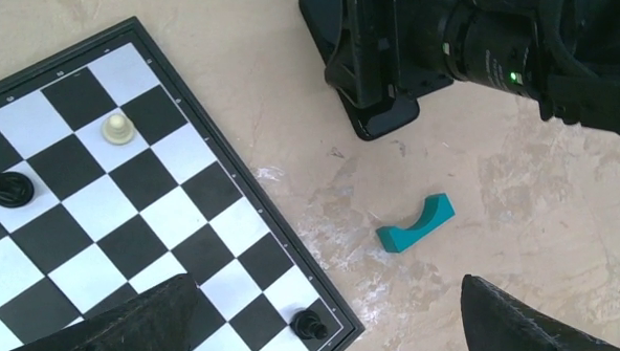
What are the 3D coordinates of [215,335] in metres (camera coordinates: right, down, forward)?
(-0.073, 0.124, 0.348)

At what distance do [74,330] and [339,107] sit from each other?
35.8 centimetres

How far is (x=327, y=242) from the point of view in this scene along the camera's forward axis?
41.1 cm

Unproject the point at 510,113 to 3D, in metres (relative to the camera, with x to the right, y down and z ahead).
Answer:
(0.232, -0.072, 0.506)

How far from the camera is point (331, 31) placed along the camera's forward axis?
0.423 metres

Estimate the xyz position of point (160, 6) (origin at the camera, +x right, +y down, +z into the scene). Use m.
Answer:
(-0.121, -0.137, 0.391)

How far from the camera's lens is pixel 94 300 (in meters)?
0.325

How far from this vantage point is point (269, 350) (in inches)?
14.17

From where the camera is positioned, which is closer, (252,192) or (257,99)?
(252,192)

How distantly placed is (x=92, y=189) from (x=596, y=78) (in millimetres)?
323

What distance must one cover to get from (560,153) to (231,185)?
403 mm

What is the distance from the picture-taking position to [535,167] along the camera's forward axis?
50.9 cm

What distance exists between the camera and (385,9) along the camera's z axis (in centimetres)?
33.1

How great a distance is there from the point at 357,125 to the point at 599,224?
1.175 ft

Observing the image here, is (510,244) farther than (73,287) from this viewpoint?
Yes

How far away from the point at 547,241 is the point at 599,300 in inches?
4.55

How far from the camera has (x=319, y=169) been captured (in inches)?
16.45

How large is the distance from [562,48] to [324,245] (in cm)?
25.8

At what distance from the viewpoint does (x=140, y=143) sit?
351mm

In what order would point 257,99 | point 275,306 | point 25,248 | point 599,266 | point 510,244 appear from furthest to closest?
point 599,266
point 510,244
point 257,99
point 275,306
point 25,248

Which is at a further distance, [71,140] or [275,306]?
[275,306]

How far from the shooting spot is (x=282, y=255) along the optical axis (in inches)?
14.74

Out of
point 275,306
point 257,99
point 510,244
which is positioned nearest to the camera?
point 275,306
